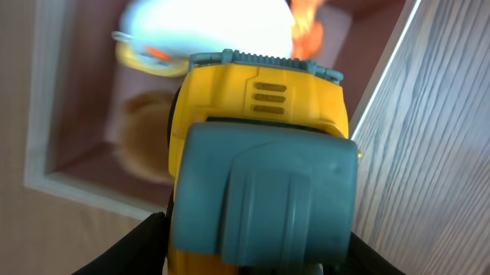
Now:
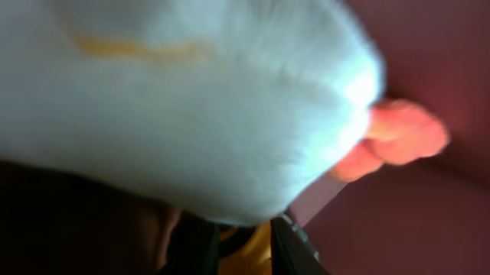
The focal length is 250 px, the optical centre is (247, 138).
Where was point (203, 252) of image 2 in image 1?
on the gripper
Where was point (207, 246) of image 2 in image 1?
on the gripper
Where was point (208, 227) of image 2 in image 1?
on the gripper
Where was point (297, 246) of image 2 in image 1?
on the gripper
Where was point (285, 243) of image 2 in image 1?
on the gripper
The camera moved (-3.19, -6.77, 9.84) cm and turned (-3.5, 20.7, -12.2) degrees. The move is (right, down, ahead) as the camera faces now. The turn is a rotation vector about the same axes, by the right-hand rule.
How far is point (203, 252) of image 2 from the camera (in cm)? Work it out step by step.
Same point in image 1: it moves with the camera, so can't triangulate
Estimated depth ~ 6.7 cm
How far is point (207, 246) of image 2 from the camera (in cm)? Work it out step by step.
Same point in image 1: it moves with the camera, so can't triangulate
Estimated depth ~ 7.2 cm
